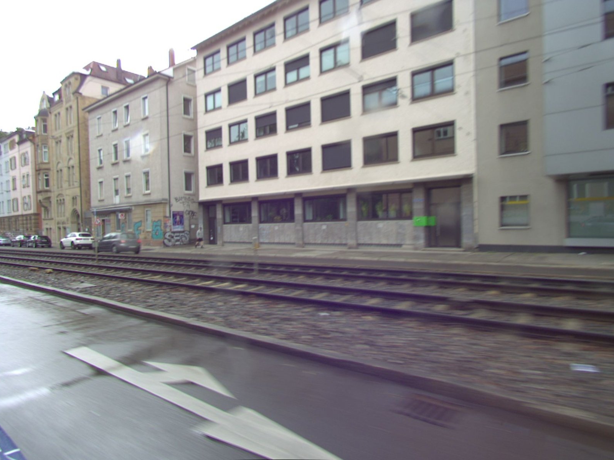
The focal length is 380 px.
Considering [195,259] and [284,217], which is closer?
[195,259]

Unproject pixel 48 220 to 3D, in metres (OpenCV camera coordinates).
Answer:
(-34.83, -1.19, 49.61)

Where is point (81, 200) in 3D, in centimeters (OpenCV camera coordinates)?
(-2632, -335, 4315)

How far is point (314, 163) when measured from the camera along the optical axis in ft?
81.9

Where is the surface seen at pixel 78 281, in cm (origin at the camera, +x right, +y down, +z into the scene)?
(-603, 134, 977)

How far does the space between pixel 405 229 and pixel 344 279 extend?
1144 centimetres

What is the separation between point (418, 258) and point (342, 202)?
8393 millimetres

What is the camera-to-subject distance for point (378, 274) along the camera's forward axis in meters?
10.4

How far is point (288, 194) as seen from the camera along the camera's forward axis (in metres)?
26.4

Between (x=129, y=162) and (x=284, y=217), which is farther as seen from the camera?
(x=129, y=162)

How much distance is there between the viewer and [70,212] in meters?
45.1

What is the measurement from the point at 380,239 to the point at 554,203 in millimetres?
8323

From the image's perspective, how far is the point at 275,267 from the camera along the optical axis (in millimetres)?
14203

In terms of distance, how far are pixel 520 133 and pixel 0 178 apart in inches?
3048

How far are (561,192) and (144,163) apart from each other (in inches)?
1237

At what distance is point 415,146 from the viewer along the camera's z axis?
21334 millimetres

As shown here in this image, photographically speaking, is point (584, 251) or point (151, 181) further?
point (151, 181)

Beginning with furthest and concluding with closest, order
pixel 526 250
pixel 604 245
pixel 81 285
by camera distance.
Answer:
pixel 526 250 → pixel 604 245 → pixel 81 285

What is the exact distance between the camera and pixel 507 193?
18.3 m

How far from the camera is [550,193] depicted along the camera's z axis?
56.9ft

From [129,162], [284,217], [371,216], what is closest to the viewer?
[371,216]

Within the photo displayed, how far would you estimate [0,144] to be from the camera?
67.2 metres

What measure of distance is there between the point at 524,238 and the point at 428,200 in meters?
4.84
